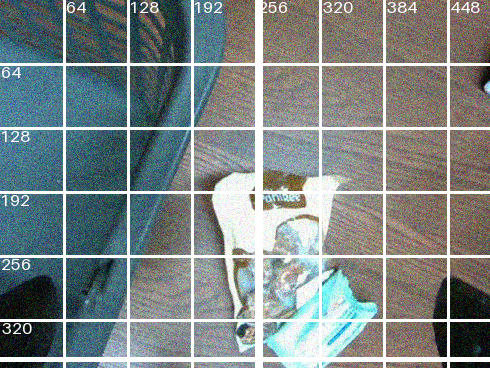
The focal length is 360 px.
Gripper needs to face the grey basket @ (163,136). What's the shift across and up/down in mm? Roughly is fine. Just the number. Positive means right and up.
[-32, 18]
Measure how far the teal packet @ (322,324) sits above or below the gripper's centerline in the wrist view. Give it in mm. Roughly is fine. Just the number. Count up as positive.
-268
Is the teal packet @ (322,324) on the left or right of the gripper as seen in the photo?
right
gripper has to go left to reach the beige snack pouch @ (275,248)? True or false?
false
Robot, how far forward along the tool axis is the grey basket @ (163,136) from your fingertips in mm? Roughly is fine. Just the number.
73
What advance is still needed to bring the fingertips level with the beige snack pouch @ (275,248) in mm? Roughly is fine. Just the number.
256
